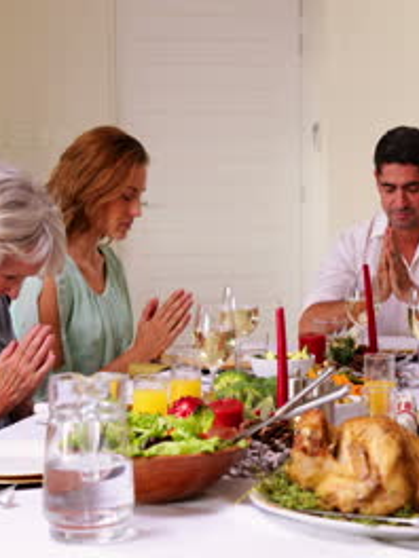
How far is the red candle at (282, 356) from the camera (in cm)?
213.9
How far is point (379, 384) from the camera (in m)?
2.104
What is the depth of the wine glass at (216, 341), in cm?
253.3
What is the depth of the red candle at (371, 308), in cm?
286.4
